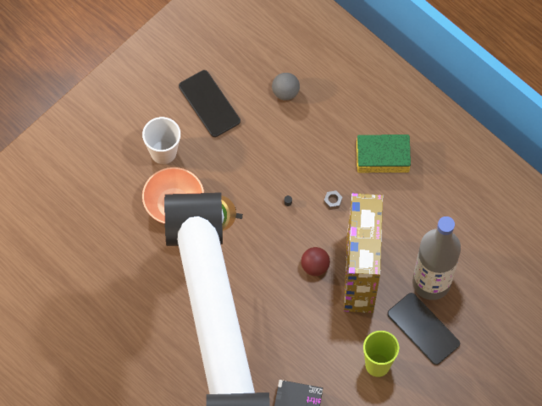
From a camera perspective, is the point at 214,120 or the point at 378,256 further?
the point at 214,120

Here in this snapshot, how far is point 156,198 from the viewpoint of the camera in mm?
3680

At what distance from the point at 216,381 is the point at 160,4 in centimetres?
179.9

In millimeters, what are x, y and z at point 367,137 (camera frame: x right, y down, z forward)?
(194, -131, 3702)

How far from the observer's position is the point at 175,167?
3.667m

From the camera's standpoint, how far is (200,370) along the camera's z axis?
355.0cm

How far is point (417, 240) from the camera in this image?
3.657m

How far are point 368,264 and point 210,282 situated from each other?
385 mm

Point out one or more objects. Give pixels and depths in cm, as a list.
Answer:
- phone [209, 103]: 376.1 cm
- bottle [437, 260]: 342.9 cm

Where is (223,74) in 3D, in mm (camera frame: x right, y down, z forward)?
(-98, -263, 3795)

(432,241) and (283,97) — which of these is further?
(283,97)

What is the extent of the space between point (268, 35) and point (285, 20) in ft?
0.160

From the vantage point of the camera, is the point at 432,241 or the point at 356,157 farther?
the point at 356,157

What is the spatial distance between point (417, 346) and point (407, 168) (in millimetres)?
368

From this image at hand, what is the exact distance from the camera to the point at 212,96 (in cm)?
376.7

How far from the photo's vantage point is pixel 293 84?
146.87 inches

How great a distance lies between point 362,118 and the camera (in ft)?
12.333

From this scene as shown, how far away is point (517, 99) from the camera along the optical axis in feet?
12.146
